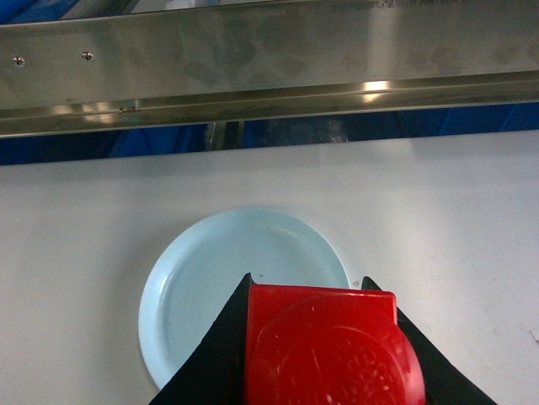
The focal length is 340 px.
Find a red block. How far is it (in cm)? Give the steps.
Pixel: (323, 350)
Edges: (246, 344), (410, 344)
Apparent size = 410 - 246 = 164 px
Real size: about 3.2 cm
Distance = focal length * real size / apparent size = 340 * 3.2 / 164 = 6.6 cm
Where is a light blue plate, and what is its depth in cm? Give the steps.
Pixel: (211, 278)
Edges: (138, 327), (316, 231)
Apparent size = sqrt((316 - 138)^2 + (327 - 231)^2) = 202 px
Real size: about 18.0 cm
Distance = focal length * real size / apparent size = 340 * 18.0 / 202 = 30.3 cm
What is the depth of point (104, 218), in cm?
37.2
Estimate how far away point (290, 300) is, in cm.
7.2
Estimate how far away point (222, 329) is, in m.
0.07
